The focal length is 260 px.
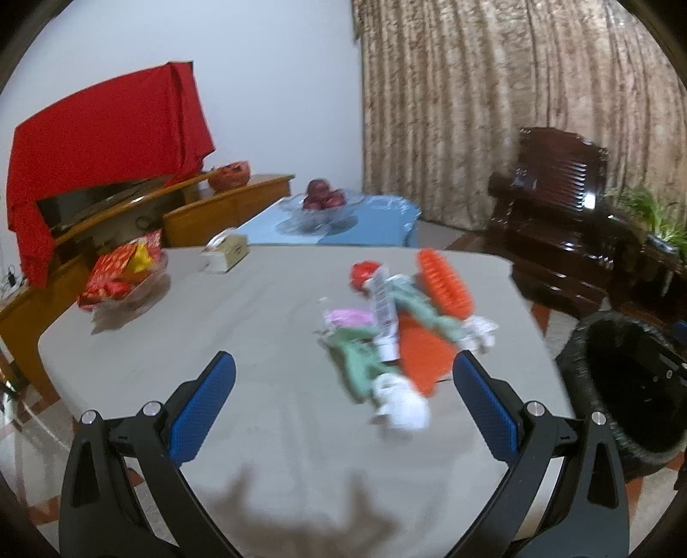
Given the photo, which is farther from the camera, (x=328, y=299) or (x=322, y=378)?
(x=328, y=299)

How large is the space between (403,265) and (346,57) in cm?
254.4

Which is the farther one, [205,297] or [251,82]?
[251,82]

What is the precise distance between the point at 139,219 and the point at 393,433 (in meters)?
1.651

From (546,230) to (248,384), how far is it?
1559 mm

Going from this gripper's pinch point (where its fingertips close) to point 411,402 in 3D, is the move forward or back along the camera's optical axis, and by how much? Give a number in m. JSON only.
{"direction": "forward", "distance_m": 0.111}

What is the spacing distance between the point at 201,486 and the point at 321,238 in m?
0.655

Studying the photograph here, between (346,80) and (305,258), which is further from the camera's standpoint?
(346,80)

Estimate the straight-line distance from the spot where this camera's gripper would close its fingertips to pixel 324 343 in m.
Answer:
0.262

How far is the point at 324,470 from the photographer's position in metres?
0.216

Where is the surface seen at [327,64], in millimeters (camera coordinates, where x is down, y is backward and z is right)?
(-1972, -1785, -168)

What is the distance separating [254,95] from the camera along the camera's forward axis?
1.455 meters

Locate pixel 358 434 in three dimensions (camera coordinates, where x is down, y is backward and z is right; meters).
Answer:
(0.164, -0.252, 0.013)

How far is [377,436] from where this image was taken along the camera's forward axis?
0.248 meters

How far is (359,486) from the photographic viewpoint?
198mm

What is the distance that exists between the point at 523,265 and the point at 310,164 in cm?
178.0

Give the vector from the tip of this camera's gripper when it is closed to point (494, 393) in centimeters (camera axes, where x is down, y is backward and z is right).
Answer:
(0.3, 5.8, 5.0)

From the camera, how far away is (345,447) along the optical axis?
238 mm

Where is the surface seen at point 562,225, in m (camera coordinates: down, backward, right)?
(-0.356, -1.233, 1.373)

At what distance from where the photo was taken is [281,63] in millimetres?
1478

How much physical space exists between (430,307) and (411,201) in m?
2.306

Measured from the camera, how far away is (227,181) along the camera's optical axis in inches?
51.40

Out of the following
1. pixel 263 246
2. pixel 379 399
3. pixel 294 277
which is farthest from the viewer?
pixel 263 246

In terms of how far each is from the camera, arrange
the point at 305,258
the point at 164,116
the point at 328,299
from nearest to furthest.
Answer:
the point at 328,299 → the point at 305,258 → the point at 164,116

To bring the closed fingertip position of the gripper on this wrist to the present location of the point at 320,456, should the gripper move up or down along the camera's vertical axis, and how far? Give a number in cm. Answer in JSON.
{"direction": "down", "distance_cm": 14.6}

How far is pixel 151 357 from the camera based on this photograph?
1.169ft

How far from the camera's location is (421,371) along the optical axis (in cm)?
27.9
